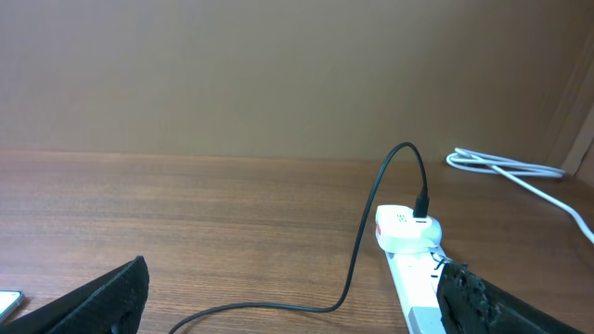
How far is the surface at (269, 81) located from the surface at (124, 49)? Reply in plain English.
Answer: The real-world distance between the surface at (269, 81) and the surface at (124, 49) is approximately 27.7 cm.
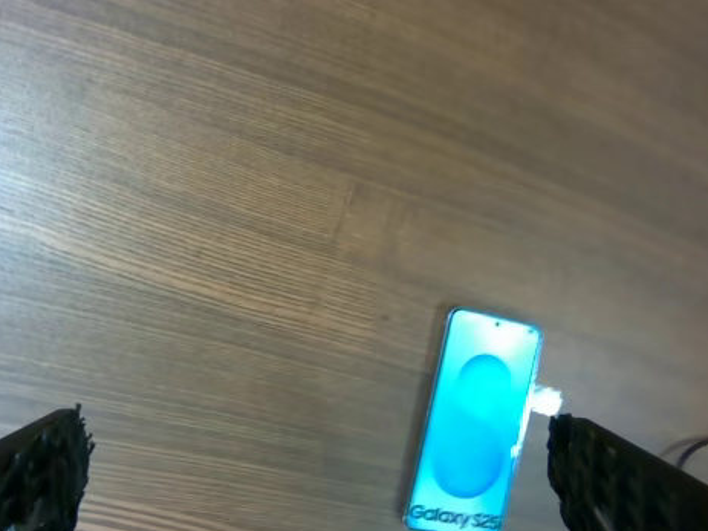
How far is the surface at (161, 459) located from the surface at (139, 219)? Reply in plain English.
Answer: The real-world distance between the surface at (161, 459) and the surface at (139, 219) is approximately 13.9 cm.
